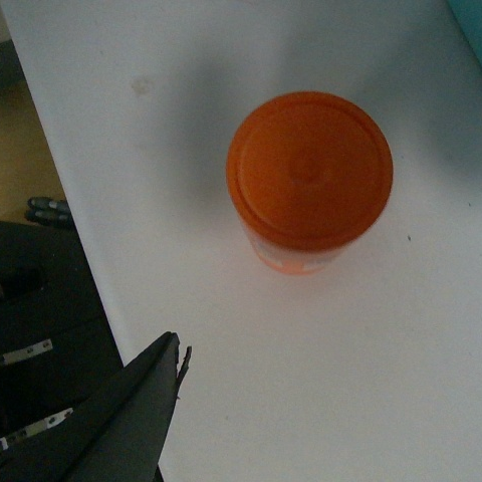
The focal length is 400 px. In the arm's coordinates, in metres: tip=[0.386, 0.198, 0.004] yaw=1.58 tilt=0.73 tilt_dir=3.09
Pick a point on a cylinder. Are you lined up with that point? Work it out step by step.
Cylinder: at (309, 181)
Going straight down, the gripper lands at: (297, 332)
Error right in the image ~ -0.004 m
Error up in the image ~ 0.041 m
Image right, in the arm's axes = (cos(yaw), sin(yaw)) = (cos(1.58), sin(1.58)) = (-0.009, 1.000)
Image up, in the arm's axes = (-sin(yaw), cos(yaw)) = (-1.000, -0.009)
Move = error right * image right + error up * image up = -0.004 * (-0.009, 1.000) + 0.041 * (-1.000, -0.009) = (-0.041, -0.004) m
Goal = tip + move = (0.386, 0.198) + (-0.041, -0.004) = (0.345, 0.194) m
Length of the move = sqrt((-0.041)**2 + (-0.004)**2) = 0.041 m
Lined up (within 0.02 m)? 0.041 >= 0.02, so no
